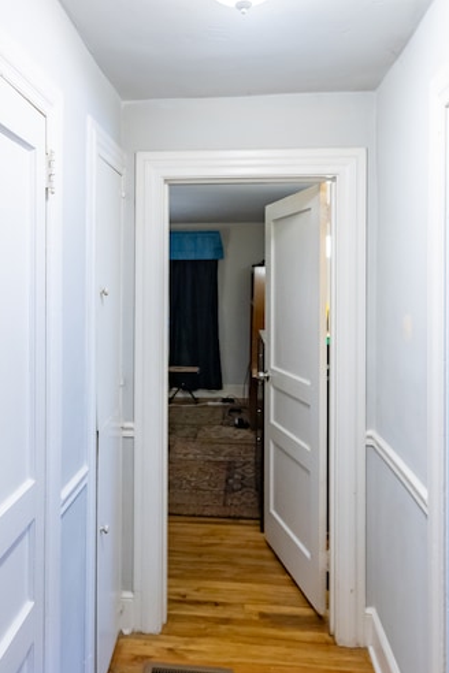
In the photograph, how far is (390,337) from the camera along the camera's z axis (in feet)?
6.67

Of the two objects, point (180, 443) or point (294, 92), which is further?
point (180, 443)

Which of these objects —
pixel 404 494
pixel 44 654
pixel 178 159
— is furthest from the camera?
pixel 178 159

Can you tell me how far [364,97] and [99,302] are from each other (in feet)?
4.48

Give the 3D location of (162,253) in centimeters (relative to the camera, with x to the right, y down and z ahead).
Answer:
(-27, -36, 229)

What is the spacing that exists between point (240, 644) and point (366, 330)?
1.39 m

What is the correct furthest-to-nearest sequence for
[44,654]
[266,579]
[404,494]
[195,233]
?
[195,233], [266,579], [404,494], [44,654]

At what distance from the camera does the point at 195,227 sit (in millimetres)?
5173

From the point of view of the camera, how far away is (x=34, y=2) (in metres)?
1.25

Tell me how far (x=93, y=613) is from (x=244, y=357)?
139 inches

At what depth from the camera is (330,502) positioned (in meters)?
2.43

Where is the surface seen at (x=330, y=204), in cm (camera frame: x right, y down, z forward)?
(44, -57, 230)

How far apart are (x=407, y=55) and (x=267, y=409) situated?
2.11 m

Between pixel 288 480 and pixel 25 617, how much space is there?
186cm

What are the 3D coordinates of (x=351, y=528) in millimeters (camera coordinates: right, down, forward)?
(515, 778, 2387)

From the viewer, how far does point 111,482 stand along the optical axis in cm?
220

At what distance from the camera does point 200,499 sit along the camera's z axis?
12.2 ft

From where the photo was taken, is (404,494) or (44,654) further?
(404,494)

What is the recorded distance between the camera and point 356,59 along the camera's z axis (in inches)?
73.6

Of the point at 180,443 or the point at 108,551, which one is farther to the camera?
the point at 180,443

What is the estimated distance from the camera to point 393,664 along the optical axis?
2045 millimetres

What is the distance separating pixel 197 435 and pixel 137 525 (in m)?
1.58

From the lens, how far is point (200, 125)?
223 cm
